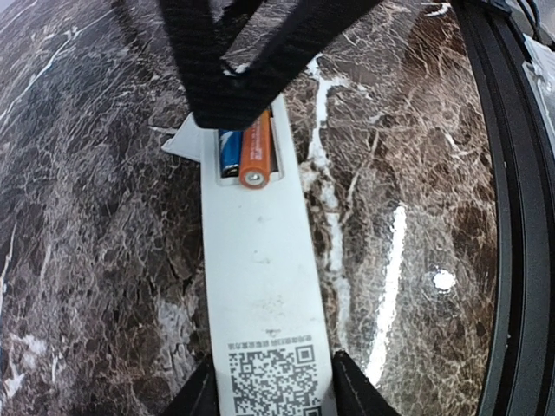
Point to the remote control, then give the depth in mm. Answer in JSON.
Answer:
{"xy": [260, 286], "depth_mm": 87}

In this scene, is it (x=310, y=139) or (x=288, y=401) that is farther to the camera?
(x=310, y=139)

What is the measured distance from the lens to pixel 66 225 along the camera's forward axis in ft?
0.402

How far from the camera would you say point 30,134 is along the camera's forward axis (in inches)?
5.94

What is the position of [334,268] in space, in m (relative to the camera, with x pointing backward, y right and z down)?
(-0.111, 0.025, 0.023)

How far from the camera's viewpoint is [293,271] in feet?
0.292

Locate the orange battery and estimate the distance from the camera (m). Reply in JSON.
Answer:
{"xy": [256, 152], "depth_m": 0.100}

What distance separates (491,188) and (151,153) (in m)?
0.172

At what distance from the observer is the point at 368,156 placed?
0.429ft

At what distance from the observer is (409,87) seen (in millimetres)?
149

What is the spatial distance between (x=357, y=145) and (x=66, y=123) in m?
0.171

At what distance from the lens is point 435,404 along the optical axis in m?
0.086

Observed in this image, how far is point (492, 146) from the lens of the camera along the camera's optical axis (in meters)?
0.132

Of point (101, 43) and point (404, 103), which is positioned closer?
point (404, 103)

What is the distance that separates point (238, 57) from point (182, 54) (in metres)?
0.121

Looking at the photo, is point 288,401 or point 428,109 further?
point 428,109

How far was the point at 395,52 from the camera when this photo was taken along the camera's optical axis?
0.536 feet

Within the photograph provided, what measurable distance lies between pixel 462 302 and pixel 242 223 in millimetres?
95

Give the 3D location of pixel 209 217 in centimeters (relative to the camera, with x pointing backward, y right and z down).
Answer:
(-9.7, -2.0, 0.3)
